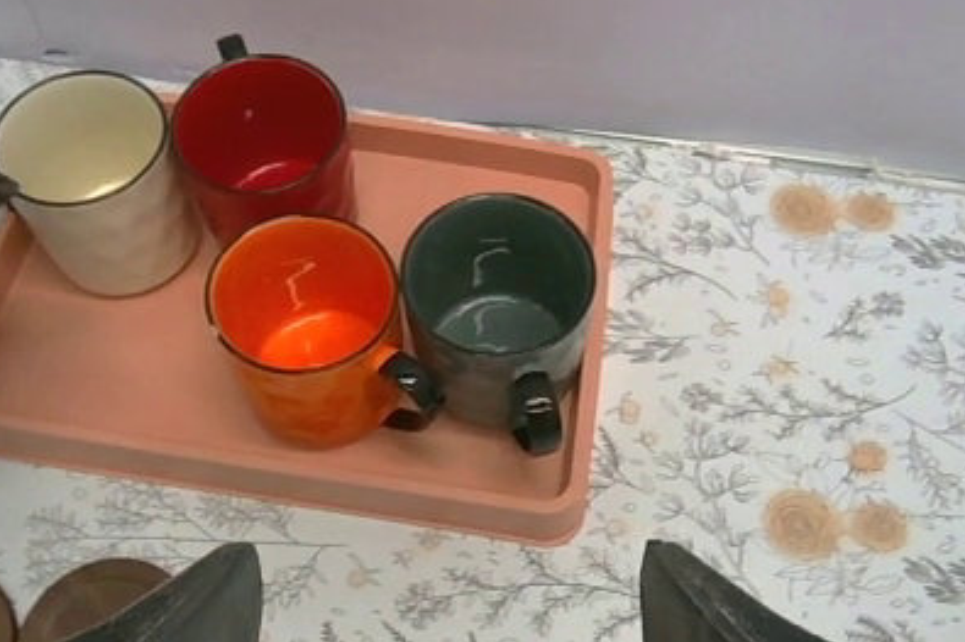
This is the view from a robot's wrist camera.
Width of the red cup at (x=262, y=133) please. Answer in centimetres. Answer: 8.5 cm
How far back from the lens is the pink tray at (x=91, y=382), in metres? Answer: 0.518 m
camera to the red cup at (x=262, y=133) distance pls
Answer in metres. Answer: 0.524 m
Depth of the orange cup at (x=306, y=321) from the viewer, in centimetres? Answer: 51.9 cm
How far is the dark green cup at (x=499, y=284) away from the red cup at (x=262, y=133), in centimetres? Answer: 15.9 cm
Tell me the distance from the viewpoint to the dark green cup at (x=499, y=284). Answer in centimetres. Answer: 49.3 cm
